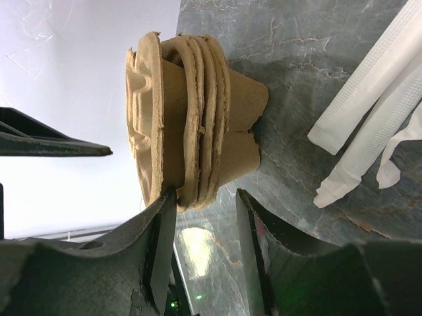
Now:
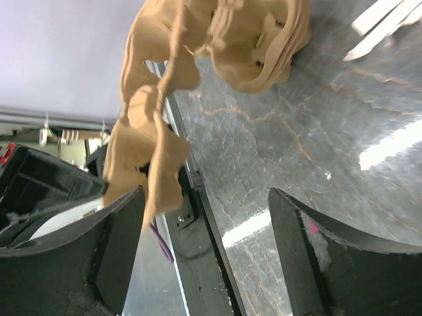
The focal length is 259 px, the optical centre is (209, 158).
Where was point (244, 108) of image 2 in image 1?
[222, 242]
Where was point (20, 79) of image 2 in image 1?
[34, 211]
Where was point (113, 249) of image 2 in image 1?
on the gripper
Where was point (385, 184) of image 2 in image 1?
out of view
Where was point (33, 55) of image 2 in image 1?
[39, 188]
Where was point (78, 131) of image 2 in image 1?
hidden
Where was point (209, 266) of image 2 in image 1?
out of view
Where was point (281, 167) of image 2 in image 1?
out of view
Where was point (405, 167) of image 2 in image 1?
out of view
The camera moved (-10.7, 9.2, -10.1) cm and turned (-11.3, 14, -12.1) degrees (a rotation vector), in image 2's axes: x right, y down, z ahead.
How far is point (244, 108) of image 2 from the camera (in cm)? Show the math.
In image 1: (222, 242)
Lens distortion: small
Corrected for the turn = (222, 242) rotated by (11.3, -14, 12.1) degrees = (147, 184)
Parallax in x = 147 - 244 = -97 px
Pixels from centre = 147 - 209 = -62 px
Depth = (focal length · move right - pixels from centre · move ahead) / parallax = (259 · (-10.7) - (-62) · (-10.1)) / (-97) = (-2771.3 - 626.2) / (-97) = -3397.5 / (-97) = 35.0 cm
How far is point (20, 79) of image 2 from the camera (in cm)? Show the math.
In image 1: (34, 211)
Lens distortion: small
Corrected for the turn = (34, 211) rotated by (11.3, -14, 12.1) degrees = (-81, 112)
Parallax in x = -81 - 20 = -101 px
Pixels from centre = -81 - 209 = -290 px
Depth = (focal length · move right - pixels from centre · move ahead) / parallax = (259 · (-10.7) - (-290) · (-10.1)) / (-101) = (-2771.3 - 2929) / (-101) = -5700.3 / (-101) = 56.4 cm
